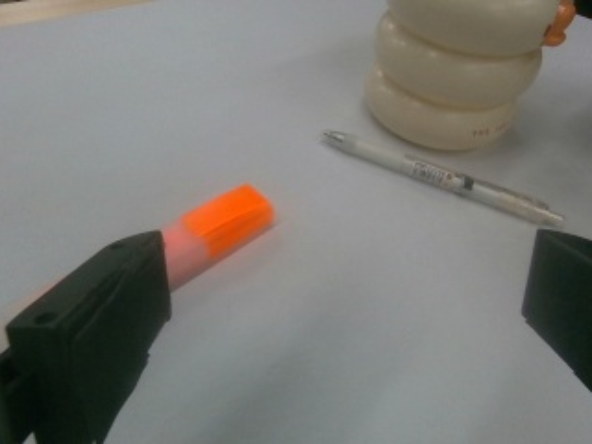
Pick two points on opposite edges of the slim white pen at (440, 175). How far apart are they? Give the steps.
Physical size ≈ 14.7 cm
Endpoints: (324, 133), (563, 221)
Size in pixels = sqrt((563 - 324)^2 + (221 - 133)^2) = 255 px
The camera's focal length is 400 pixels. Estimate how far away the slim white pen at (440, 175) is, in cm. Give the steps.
Distance from the camera = focal length * physical size / size in pixels = 400 * 14.7 / 255 = 23.1 cm
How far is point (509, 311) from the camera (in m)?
0.187
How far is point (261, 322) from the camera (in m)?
0.169
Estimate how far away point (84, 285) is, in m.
0.068
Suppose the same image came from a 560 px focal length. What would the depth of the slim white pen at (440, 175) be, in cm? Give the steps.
Distance from the camera = focal length * physical size / size in pixels = 560 * 14.7 / 255 = 32.3 cm
